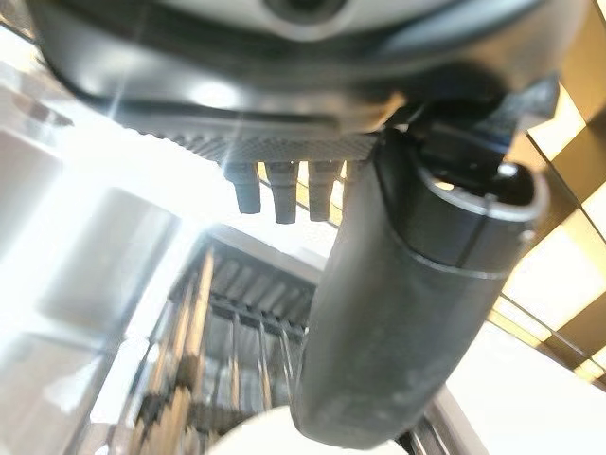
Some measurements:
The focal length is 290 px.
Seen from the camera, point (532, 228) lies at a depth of 5.0cm.
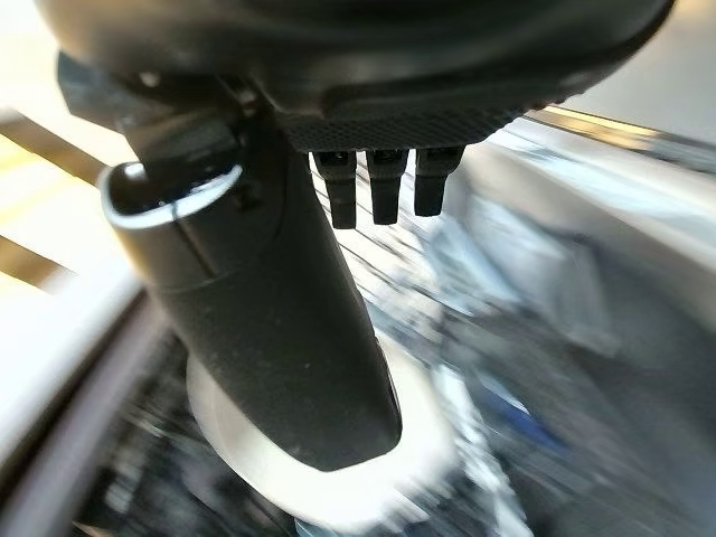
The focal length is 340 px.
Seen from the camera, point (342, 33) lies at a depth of 4.7cm.
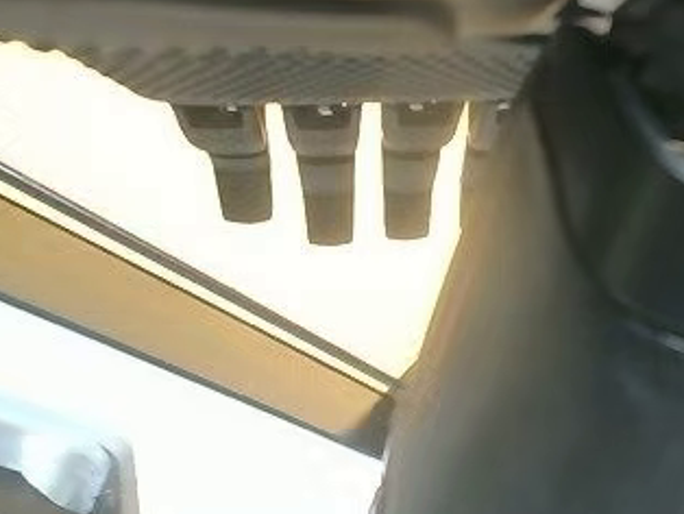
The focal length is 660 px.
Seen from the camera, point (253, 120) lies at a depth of 11.9cm.
